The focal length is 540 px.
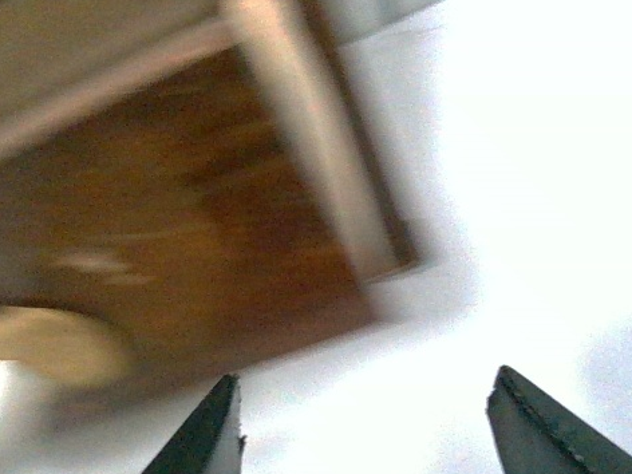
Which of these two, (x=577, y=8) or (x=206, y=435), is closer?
(x=206, y=435)

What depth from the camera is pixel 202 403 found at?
0.090 metres

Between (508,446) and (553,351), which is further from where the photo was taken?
(553,351)

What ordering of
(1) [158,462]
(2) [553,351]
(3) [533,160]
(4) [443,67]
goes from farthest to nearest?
(4) [443,67]
(3) [533,160]
(2) [553,351]
(1) [158,462]

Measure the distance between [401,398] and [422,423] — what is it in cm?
1.2

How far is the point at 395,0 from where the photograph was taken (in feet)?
1.269

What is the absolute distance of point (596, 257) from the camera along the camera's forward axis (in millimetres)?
199

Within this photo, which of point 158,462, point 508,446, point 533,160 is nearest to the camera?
point 158,462

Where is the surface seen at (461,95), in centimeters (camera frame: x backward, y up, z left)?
(-29.2, 7.5, -7.8)

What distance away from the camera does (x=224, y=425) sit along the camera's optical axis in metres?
0.085

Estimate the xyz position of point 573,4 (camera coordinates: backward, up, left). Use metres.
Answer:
(-0.305, 0.129, -0.143)

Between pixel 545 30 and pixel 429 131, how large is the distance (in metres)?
0.092

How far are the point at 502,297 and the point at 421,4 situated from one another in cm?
24.5

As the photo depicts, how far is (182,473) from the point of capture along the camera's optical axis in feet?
0.239

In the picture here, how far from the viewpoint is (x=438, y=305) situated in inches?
8.26

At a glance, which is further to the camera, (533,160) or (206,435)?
(533,160)

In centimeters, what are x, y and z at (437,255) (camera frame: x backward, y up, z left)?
(-22.6, -0.8, -5.1)

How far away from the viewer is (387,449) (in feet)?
0.591

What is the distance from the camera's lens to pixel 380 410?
0.624 feet

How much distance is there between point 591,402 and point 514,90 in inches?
6.65

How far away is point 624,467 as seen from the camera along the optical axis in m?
0.073

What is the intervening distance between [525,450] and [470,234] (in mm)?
146
